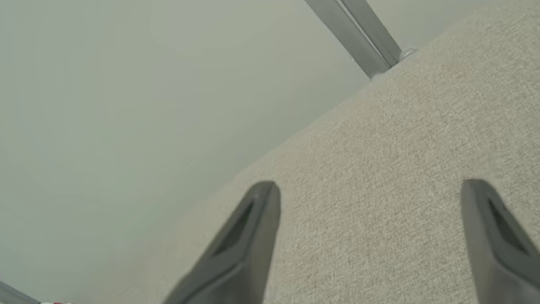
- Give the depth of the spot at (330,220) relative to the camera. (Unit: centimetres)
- The depth is 29.7 cm.
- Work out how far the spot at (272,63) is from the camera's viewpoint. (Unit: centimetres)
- The camera is 70.7 cm from the spot at (272,63).
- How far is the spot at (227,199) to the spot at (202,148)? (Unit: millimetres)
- It comes to 351 mm.
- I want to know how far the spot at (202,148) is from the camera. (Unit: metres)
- 0.801 m from the camera.
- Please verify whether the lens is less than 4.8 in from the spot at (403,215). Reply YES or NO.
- NO.
